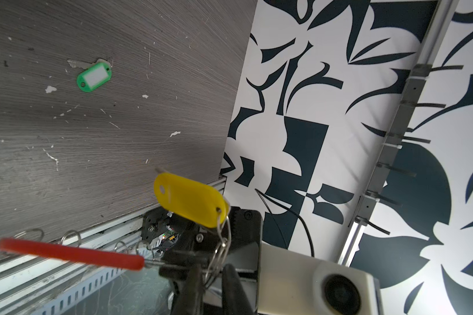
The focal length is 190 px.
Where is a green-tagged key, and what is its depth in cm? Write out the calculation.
Location: (95, 76)
Endpoints: (78, 87), (110, 66)
Size in pixels = √((110 - 78)² + (87 - 66)²) = 38 px
Real size ≈ 5.0 cm
Distance = focal length × real size / size in pixels = 190 × 5.0 / 38 = 25.0 cm
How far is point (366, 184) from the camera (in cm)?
55.6
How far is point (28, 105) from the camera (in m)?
0.21
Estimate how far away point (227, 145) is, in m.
0.76
